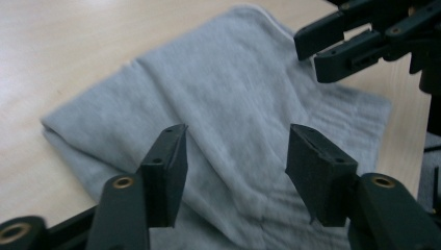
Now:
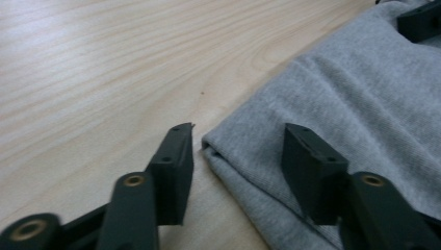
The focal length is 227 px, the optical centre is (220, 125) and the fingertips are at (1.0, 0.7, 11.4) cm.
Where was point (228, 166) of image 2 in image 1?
[61, 140]
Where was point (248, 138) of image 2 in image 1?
[83, 121]
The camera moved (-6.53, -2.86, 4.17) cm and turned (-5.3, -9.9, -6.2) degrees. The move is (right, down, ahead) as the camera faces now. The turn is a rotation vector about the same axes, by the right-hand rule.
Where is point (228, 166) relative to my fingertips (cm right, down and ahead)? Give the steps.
Same point in image 1: (61, 140)
Lens distortion: small
Without the rotation = (61, 140) rotated by (5.3, 9.9, 6.2) degrees = (114, 105)
Parallax in x = 114 - 228 = -114 px
Pixels from centre = 114 - 220 = -106 px
Depth = (focal length × move right - pixels from centre × move ahead) / parallax = (227 × (-6.53) - (-106) × 4.17) / (-114) = (-1482.31 - (-442.02)) / (-114) = -1040.29 / (-114) = 9.1 cm
Right of the camera = (x - centre x) × depth / focal length = (228 - 220) × 9.1 / 227 = 0.3 cm
Down from the camera = (y - centre y) × depth / focal length = (166 - 125) × 9.1 / 227 = 1.6 cm
Offset = (right, down, depth) - fingertips = (0.3, 1.6, 9.1) - (1.0, 0.7, 11.4) = (-0.7, 0.9, -2.3) cm
Between the fingers? yes
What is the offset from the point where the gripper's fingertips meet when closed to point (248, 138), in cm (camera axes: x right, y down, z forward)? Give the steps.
Same point in image 1: (83, 121)
Lens distortion: small
Without the rotation = (83, 121) rotated by (5.3, 9.9, 6.2) degrees = (133, 89)
Parallax in x = 133 - 248 = -115 px
Pixels from centre = 133 - 220 = -87 px
Depth = (focal length × move right - pixels from centre × move ahead) / parallax = (227 × (-6.53) - (-87) × 4.17) / (-115) = (-1482.31 - (-362.79)) / (-115) = -1119.52 / (-115) = 9.7 cm
Right of the camera = (x - centre x) × depth / focal length = (248 - 220) × 9.7 / 227 = 1.2 cm
Down from the camera = (y - centre y) × depth / focal length = (138 - 125) × 9.7 / 227 = 0.6 cm
Offset = (right, down, depth) - fingertips = (1.2, 0.6, 9.7) - (1.0, 0.7, 11.4) = (0.2, -0.1, -1.7) cm
Between the fingers? yes
